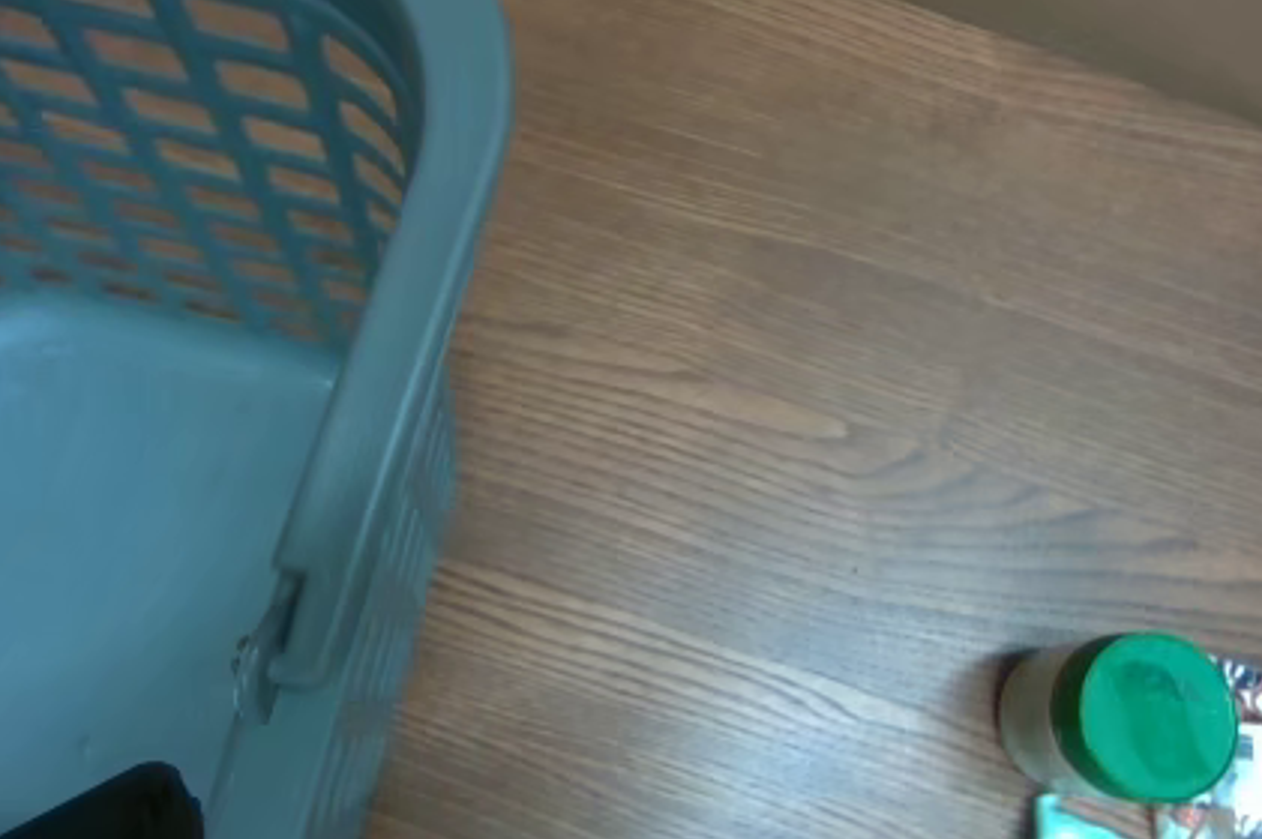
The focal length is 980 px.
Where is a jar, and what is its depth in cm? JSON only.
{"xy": [1116, 702], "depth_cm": 37.5}
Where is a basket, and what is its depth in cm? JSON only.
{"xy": [25, 310], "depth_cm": 41.8}
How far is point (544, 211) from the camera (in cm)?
49.4
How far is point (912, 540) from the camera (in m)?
0.47
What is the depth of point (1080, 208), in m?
0.53
